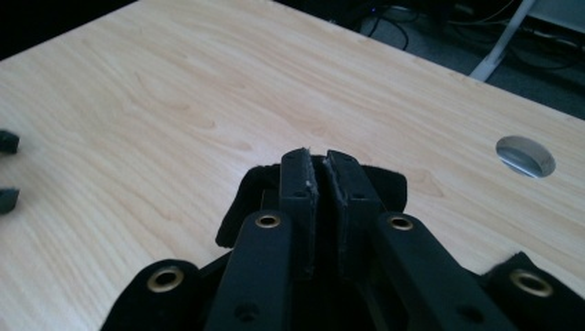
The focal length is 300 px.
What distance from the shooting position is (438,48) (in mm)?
1459

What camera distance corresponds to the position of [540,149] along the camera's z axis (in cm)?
28.3

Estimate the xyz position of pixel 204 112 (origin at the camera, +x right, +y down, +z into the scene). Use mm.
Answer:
(-91, -56, 315)

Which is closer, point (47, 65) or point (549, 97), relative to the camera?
point (47, 65)

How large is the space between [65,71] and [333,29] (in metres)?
0.341

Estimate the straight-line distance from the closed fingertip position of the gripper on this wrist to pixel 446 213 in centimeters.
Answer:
17.8

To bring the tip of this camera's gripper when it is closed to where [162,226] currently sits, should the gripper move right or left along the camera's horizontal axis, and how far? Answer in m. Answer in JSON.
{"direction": "left", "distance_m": 0.112}

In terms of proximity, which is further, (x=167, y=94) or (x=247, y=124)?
(x=167, y=94)

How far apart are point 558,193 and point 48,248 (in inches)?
16.31

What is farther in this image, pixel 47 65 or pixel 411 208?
pixel 47 65

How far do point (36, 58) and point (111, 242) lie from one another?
0.992ft

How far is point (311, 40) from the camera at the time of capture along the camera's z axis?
1.291 ft

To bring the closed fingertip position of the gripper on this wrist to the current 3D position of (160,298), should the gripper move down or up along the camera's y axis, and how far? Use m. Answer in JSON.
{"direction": "down", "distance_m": 0.018}

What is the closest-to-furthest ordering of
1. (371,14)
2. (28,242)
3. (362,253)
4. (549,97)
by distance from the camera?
(362,253) → (28,242) → (549,97) → (371,14)

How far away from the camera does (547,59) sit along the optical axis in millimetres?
1418

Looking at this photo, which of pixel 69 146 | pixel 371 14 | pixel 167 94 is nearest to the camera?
pixel 69 146

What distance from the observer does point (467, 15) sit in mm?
1541

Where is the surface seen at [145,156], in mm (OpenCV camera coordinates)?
(-137, -8, 280)

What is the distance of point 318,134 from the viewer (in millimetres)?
295

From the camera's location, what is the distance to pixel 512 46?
1481mm

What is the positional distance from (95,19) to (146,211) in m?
0.351

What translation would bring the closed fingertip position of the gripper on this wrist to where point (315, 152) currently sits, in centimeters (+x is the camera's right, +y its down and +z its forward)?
(1.3, -1.9, 16.9)

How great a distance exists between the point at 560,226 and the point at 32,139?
47.8 cm

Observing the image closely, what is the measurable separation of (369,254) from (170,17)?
0.472m

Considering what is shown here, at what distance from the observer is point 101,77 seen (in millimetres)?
351

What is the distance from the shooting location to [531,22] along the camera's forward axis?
1.461m

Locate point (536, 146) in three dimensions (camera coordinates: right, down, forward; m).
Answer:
(0.233, -0.018, 0.284)
